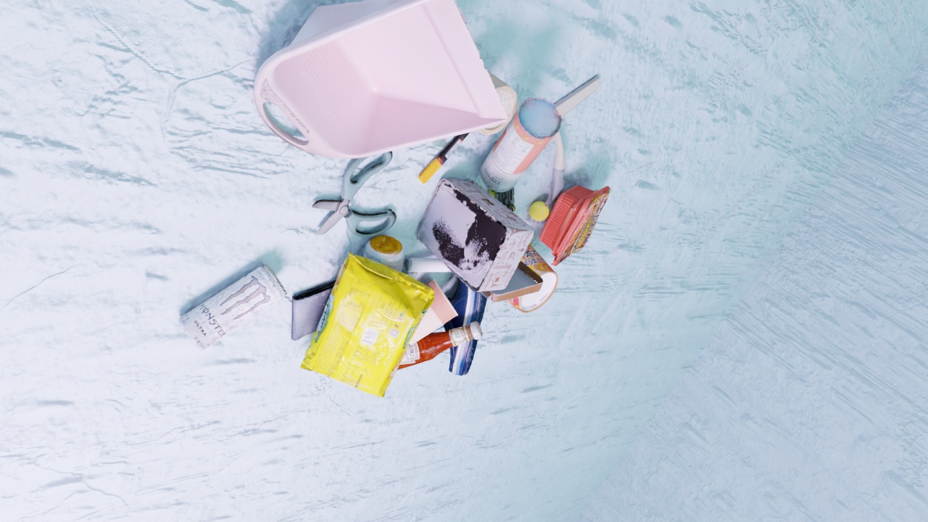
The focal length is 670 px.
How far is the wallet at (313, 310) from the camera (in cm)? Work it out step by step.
Edges: (335, 279), (292, 339)
Physical size parallel to the image plane ≈ 12.4 cm
Size in the image = √((335 − 292)² + (339 − 279)²) = 74 px
Distance = focal length × physical size / size in the image = 670 × 12.4 / 74 = 112.3 cm
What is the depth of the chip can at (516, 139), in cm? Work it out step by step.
Edges: (550, 102), (491, 189)
Physical size parallel to the image plane ≈ 17.0 cm
Size in the image = √((550 − 491)² + (189 − 102)²) = 105 px
Distance = focal length × physical size / size in the image = 670 × 17.0 / 105 = 108.5 cm
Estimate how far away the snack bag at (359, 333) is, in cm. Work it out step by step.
Edges: (395, 269), (346, 384)
Physical size parallel to the image plane ≈ 20.5 cm
Size in the image = √((395 − 346)² + (384 − 269)²) = 125 px
Distance = focal length × physical size / size in the image = 670 × 20.5 / 125 = 109.9 cm
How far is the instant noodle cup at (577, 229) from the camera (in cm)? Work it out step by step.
Edges: (586, 188), (552, 264)
Physical size parallel to the image plane ≈ 17.3 cm
Size in the image = √((586 − 552)² + (264 − 188)²) = 83 px
Distance = focal length × physical size / size in the image = 670 × 17.3 / 83 = 139.7 cm
